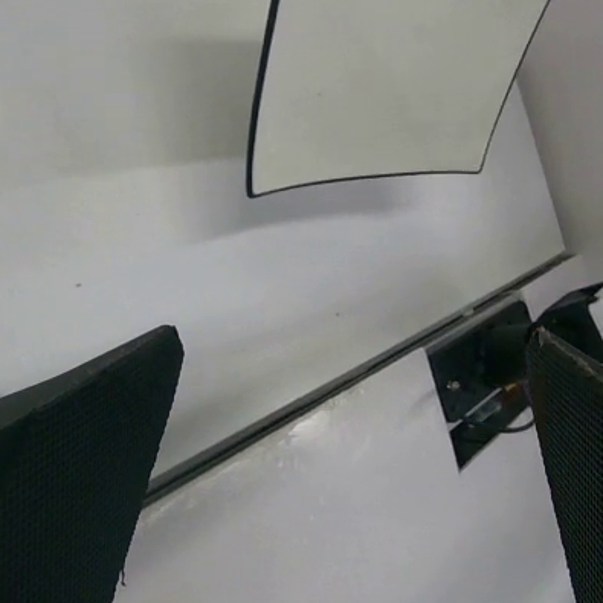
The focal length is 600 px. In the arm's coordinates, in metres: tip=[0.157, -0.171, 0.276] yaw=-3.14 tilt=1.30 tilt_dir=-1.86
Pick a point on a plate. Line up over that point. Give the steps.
Plate: pixel (390, 35)
Spot straight below the gripper: (18, 393)
Offset right in the picture ≈ 0.119 m
Offset up in the picture ≈ 0.209 m
Picture right, in the arm's axes = (cos(yaw), sin(yaw)) = (cos(-3.14), sin(-3.14)) = (-1.000, -0.002)
Picture up, in the arm's axes = (-sin(yaw), cos(yaw)) = (0.002, -1.000)
Move = offset right × picture right + offset up × picture up = 0.119 × (-1.000, -0.002) + 0.209 × (0.002, -1.000) = (-0.119, -0.209) m
Target = tip + move = (0.157, -0.171) + (-0.119, -0.209) = (0.038, -0.380) m
Distance to move = √((-0.119)² + (-0.209)²) = 0.241 m
Lined up to begin with (within 0.02 m)? 0.241 ≥ 0.02, so no
